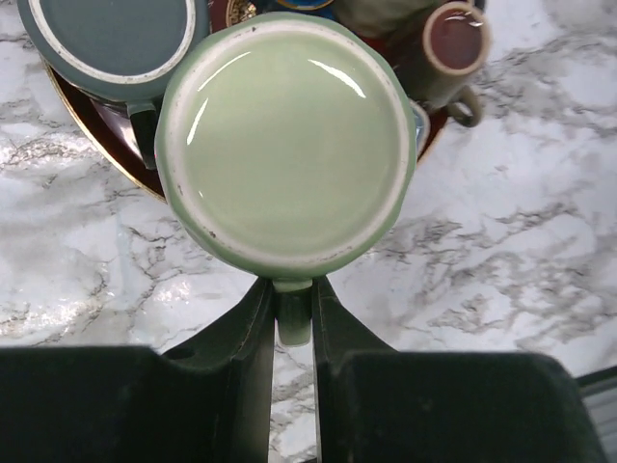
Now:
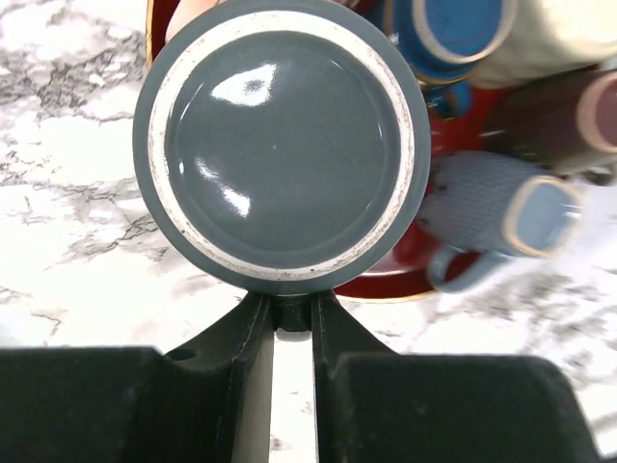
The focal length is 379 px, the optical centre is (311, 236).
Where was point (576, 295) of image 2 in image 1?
[465, 241]
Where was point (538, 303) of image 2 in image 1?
[432, 247]
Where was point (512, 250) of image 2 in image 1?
hidden
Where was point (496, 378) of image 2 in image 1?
on the gripper
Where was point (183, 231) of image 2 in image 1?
moved
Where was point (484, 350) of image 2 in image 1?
[383, 292]
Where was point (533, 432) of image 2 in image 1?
on the gripper
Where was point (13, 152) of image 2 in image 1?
out of view
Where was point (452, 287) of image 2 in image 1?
hidden
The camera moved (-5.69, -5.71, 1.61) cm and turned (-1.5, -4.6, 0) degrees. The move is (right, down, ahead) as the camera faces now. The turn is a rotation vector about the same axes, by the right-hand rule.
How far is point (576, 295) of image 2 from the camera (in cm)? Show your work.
Same point in image 1: (465, 241)
Lens distortion: small
Corrected for the turn = (465, 241) rotated by (1.5, 4.6, 0) degrees = (502, 231)
Disparity in x = 502 − 576 = -74 px
Pixels from centre = 502 − 311 = 191 px
Depth = (focal length × move right − pixels from centre × move ahead) ÷ disparity = (379 × (-5.69) − 191 × 1.61) ÷ (-74) = (-2156.51 − 307.51) ÷ (-74) = -2464.02 ÷ (-74) = 33.3 cm
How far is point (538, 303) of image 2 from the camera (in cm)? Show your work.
Same point in image 1: (432, 247)
Lens distortion: small
Corrected for the turn = (432, 247) rotated by (1.5, 4.6, 0) degrees = (466, 237)
Disparity in x = 466 − 538 = -72 px
Pixels from centre = 466 − 311 = 155 px
Depth = (focal length × move right − pixels from centre × move ahead) ÷ disparity = (379 × (-5.69) − 155 × 1.61) ÷ (-72) = (-2156.51 − 249.55) ÷ (-72) = -2406.06 ÷ (-72) = 33.4 cm
